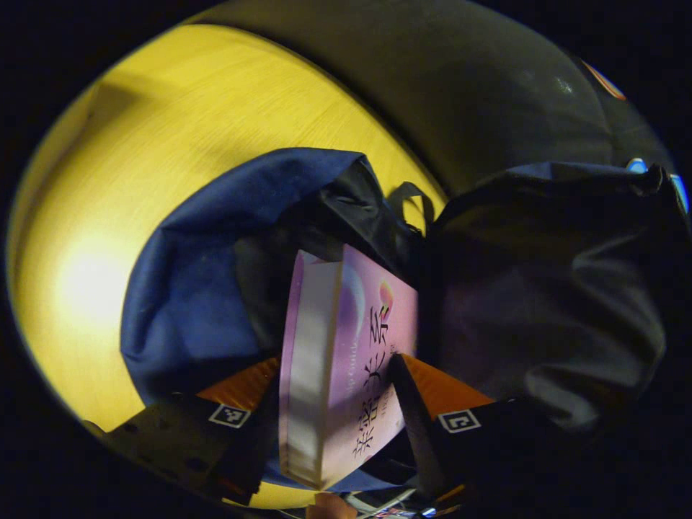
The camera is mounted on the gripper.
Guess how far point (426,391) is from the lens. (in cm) 9.3
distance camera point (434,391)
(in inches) 3.6
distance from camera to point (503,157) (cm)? 23.7
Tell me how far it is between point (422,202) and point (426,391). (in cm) 30.2
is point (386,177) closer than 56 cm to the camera yes
